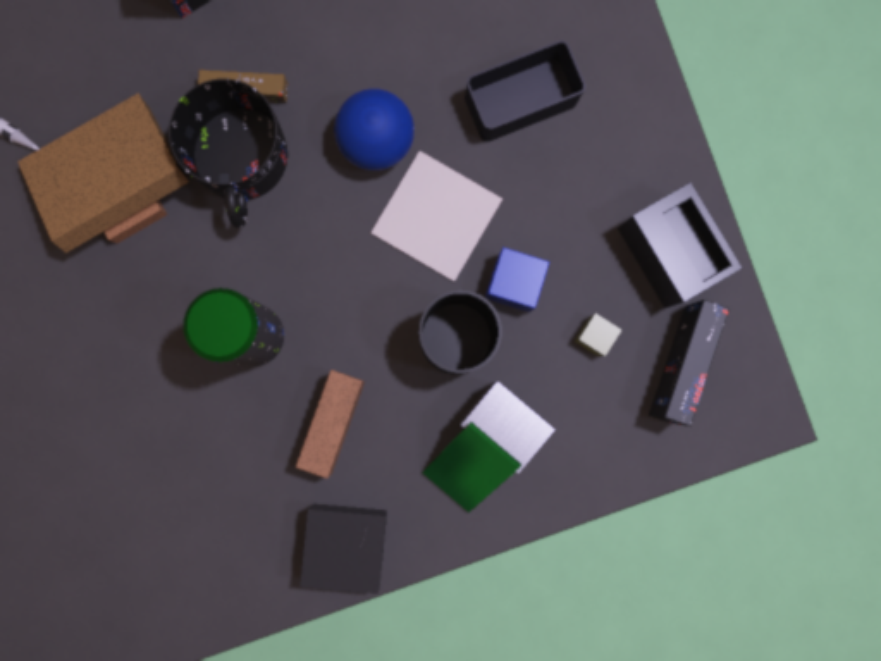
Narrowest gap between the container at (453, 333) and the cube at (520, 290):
1.1 centimetres
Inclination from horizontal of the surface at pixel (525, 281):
0°
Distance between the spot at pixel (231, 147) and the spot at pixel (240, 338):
22.1 centimetres
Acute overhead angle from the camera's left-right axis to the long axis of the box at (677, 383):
71°
